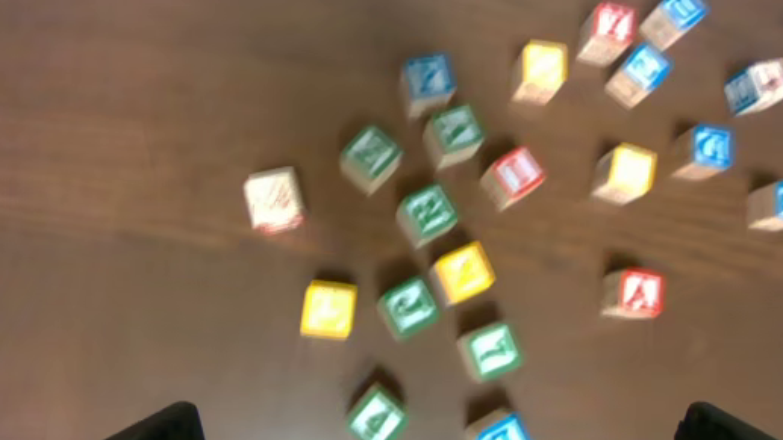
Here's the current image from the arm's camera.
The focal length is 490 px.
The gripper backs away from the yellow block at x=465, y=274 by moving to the left.
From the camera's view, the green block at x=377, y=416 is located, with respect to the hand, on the left.
